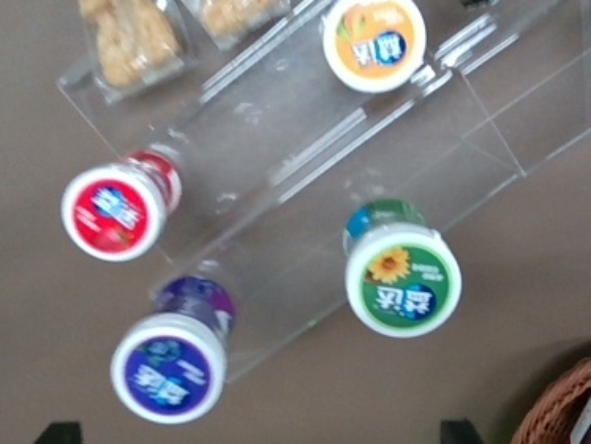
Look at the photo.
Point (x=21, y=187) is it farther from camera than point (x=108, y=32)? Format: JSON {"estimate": true}
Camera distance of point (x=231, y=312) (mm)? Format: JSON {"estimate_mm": 375}
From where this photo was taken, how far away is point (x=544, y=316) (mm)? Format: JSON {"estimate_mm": 540}
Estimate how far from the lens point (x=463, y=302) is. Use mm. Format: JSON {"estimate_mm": 539}
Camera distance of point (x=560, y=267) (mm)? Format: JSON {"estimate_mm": 528}
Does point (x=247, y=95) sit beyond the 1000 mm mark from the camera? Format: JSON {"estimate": false}
